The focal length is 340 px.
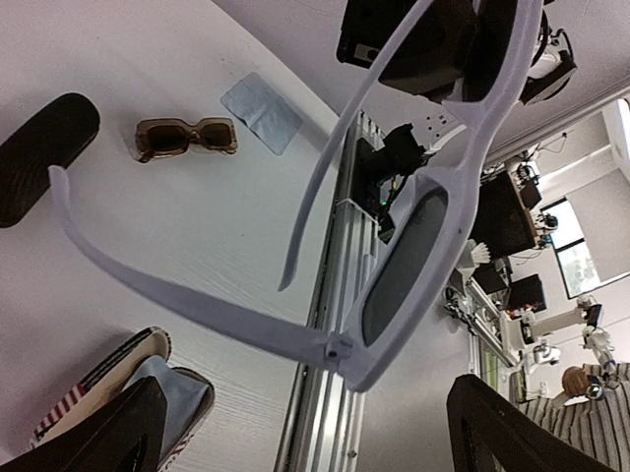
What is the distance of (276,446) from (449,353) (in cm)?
50.9

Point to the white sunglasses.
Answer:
[417,236]

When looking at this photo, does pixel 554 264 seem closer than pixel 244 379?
No

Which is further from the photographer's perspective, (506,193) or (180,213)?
(506,193)

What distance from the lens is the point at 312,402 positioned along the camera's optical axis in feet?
1.222

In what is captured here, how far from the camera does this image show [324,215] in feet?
1.789

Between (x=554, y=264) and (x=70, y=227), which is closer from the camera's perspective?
(x=70, y=227)

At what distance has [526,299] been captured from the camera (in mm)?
4183

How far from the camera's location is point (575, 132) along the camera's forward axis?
3.258 metres

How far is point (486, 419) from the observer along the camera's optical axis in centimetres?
6.8

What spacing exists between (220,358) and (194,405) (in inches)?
3.09

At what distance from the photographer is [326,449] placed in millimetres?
346

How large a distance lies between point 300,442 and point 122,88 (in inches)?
18.95

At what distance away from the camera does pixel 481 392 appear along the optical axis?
3.04 inches

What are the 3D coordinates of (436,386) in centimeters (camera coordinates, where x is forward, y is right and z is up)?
(58.8, 26.2, -31.4)

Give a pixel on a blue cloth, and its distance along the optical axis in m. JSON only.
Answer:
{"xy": [185, 397], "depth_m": 0.250}

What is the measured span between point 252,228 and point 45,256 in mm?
252

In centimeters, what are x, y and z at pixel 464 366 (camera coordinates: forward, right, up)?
(71.3, 38.7, -33.3)

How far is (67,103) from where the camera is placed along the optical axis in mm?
261
